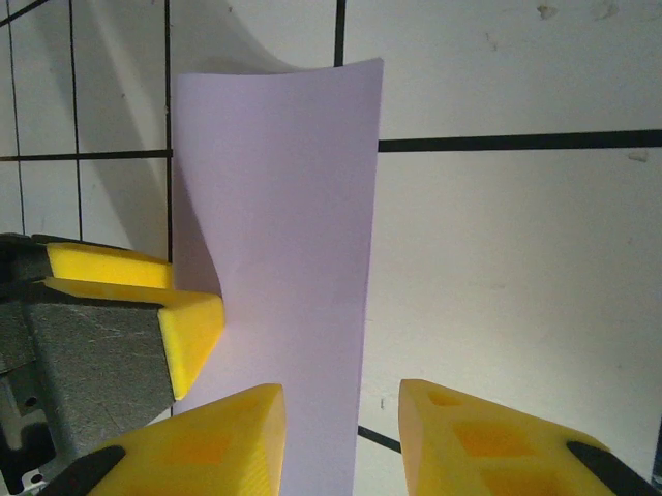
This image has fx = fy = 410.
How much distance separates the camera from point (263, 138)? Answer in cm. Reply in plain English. The image puts point (263, 138) at a depth of 16.1 cm.
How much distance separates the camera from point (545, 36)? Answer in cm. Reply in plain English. The image puts point (545, 36) at a depth of 10.2 cm.
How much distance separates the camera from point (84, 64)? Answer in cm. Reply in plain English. The image puts point (84, 64) at a depth of 24.0 cm.
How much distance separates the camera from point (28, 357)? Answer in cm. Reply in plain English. The image puts point (28, 357) at a depth of 11.6 cm.
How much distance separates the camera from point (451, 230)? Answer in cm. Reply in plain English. The image puts point (451, 230) at a depth of 12.1 cm.
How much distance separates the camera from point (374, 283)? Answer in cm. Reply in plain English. The image puts point (374, 283) at a depth of 13.8 cm.
